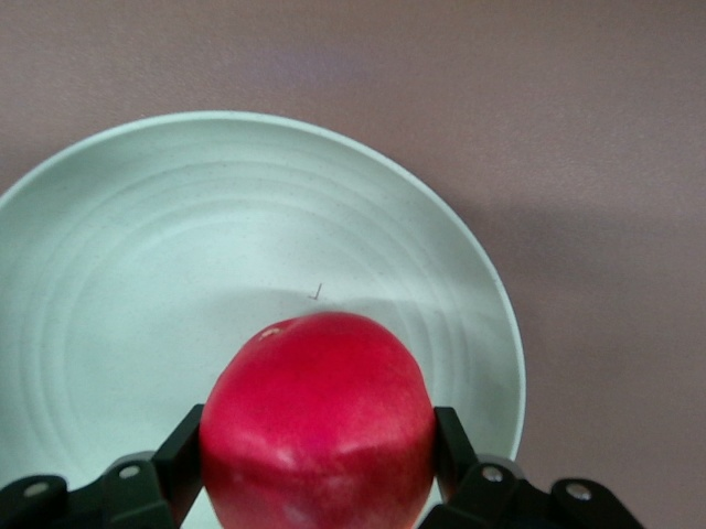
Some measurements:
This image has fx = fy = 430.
Looking through the camera, the pomegranate seen at <321, 423> is about 0.113 m away.
Relative to the camera, the spot at pixel <413, 303> sits at a depth of 0.180 m.
From the viewpoint of this photo, the spot at pixel <462, 435> is 0.129 m away.
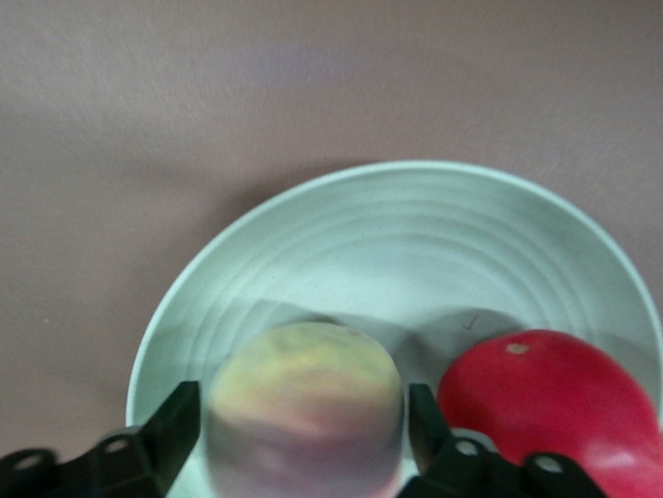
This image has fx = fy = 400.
Looking through the camera, the pomegranate seen at <554, 400> is about 0.129 m away.
Relative to the camera, the spot at pixel <112, 139> sits at a depth of 0.160 m.
From the viewpoint of this photo, the mint plate seen at <414, 233> is 0.173 m away.
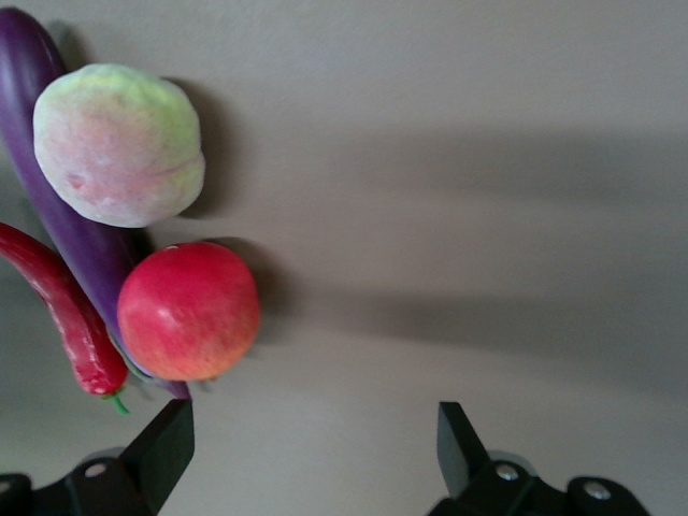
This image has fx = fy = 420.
Looking through the camera, the chili seen at <65, 312> is about 0.281 m away.
Relative to the camera, the eggplant seen at <65, 215> sits at a depth of 0.230 m.
From the viewpoint of this photo, the pomegranate seen at <188, 311> is 0.211 m away.
